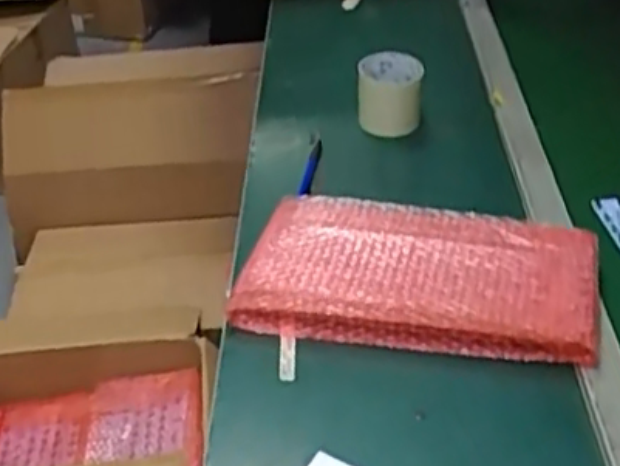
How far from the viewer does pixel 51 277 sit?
1.607 m

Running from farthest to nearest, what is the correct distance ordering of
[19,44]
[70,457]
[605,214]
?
[19,44] > [70,457] > [605,214]

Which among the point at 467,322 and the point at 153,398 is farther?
the point at 153,398

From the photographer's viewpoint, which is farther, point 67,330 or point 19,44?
point 19,44

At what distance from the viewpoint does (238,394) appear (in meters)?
0.740

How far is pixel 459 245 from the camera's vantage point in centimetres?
80.9

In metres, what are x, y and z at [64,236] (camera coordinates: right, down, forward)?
(-0.476, 0.006, 1.720)

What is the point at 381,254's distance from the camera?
811mm

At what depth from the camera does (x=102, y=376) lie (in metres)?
1.360

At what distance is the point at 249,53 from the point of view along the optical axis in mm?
2319

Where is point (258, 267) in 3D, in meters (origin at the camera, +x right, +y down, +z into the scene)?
(-0.046, 0.031, 0.801)

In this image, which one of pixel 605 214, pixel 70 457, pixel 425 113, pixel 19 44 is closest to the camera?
pixel 605 214

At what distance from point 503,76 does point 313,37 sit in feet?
1.103

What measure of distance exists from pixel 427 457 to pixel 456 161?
19.28 inches

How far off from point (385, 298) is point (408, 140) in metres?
0.359

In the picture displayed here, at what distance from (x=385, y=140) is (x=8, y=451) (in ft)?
2.349

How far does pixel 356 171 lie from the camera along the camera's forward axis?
3.509 feet

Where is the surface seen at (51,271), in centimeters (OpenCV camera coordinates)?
(-47.3, 7.1, 162.9)

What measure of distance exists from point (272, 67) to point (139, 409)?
21.09 inches

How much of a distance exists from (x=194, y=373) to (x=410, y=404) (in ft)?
2.173

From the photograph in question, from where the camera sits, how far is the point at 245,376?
747 millimetres

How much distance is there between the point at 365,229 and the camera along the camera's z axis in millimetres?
842

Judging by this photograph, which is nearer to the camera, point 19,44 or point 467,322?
point 467,322
